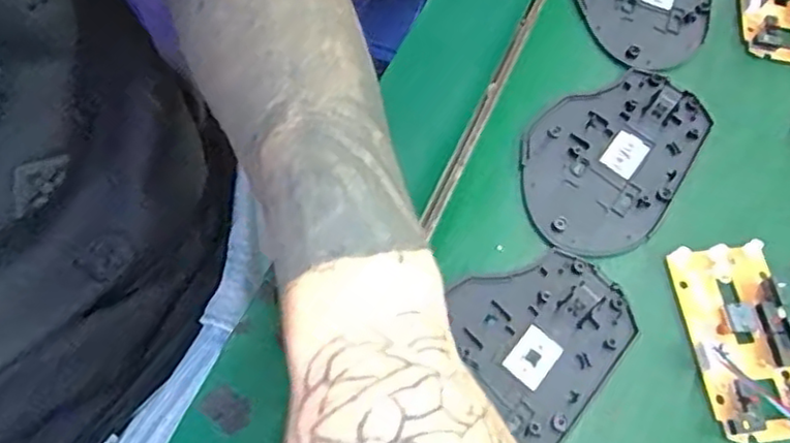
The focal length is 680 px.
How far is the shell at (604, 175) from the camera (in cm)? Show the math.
Edges: (521, 140), (704, 140)
Real size: about 8.9 cm
Size in the image = 704 - 521 = 183 px
Distance from the camera = focal length * real size / size in the image = 680 * 8.9 / 183 = 33.1 cm
